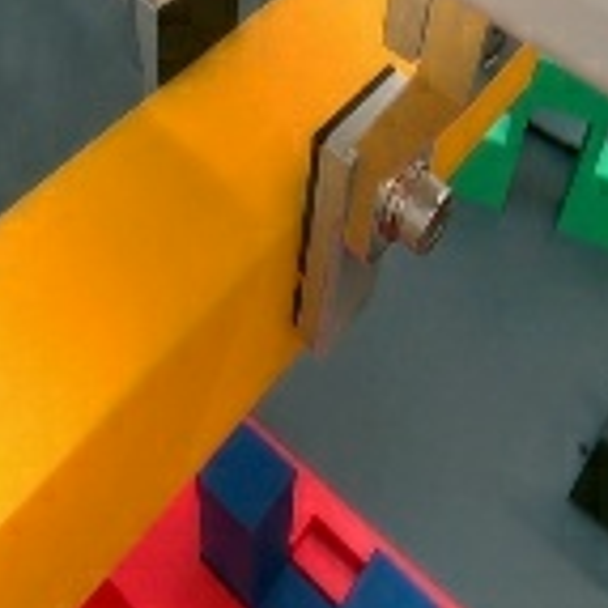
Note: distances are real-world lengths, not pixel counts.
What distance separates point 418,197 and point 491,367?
0.366m

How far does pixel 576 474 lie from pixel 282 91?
34.5 cm

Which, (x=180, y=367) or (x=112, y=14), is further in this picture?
(x=112, y=14)

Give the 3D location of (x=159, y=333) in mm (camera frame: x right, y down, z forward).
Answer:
(-23, 4, 104)

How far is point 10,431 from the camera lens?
9.1cm

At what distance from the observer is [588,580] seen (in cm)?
38.3

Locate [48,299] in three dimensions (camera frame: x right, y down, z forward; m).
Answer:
(-0.041, -0.001, 0.103)

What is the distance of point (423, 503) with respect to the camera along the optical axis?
0.399m

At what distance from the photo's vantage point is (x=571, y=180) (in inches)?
20.50

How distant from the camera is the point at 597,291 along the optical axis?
0.502 metres

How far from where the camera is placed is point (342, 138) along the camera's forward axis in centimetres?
11.0

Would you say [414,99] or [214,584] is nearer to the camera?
[414,99]

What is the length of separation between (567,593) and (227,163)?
0.328 metres

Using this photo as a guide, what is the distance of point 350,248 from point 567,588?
31.8 cm

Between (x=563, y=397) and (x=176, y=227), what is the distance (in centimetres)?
38.6

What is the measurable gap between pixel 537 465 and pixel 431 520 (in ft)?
0.247

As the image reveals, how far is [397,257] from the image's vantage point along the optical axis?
0.506 metres

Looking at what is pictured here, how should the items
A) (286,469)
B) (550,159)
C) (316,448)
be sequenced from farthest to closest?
(550,159) > (316,448) > (286,469)

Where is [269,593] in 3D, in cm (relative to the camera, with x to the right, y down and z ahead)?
(-1.6, 10.4, 31.3)

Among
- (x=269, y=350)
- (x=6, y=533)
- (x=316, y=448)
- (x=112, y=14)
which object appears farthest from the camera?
(x=112, y=14)

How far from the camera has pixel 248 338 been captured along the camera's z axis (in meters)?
0.124

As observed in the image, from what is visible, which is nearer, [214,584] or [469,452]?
[214,584]

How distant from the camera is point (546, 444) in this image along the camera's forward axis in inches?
16.90
